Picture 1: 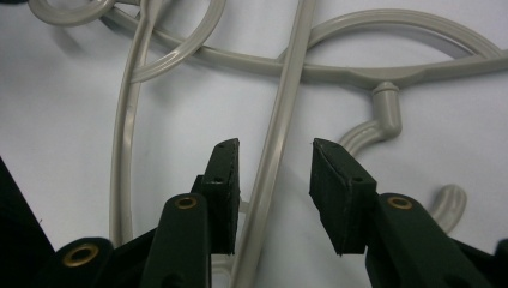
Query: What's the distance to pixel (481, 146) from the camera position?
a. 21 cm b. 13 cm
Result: b
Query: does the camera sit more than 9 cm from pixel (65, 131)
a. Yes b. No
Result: a
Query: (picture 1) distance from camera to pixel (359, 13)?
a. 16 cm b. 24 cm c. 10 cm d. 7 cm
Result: a
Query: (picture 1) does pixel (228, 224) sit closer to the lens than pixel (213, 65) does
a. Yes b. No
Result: a
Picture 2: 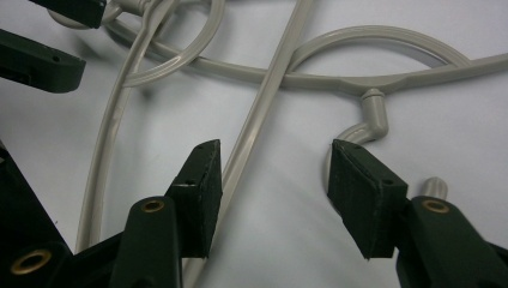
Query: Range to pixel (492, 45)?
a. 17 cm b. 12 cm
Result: a
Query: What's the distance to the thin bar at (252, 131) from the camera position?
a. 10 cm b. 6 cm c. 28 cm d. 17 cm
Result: d
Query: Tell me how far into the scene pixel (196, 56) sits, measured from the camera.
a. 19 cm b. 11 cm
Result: a
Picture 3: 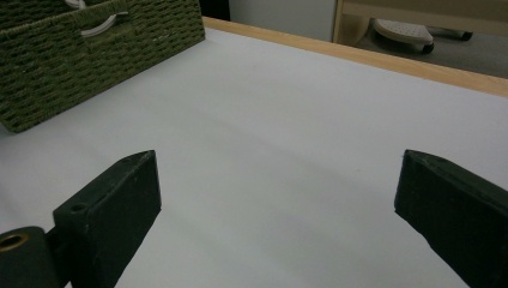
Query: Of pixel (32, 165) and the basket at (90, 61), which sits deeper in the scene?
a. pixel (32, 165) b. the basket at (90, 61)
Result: b
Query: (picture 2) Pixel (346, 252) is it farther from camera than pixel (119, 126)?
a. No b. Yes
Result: a
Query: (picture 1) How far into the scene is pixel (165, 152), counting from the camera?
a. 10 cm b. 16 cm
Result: b
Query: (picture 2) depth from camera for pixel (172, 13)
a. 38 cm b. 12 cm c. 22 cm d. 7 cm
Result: c
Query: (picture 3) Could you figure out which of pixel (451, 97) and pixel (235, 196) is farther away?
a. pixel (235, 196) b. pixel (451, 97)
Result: b
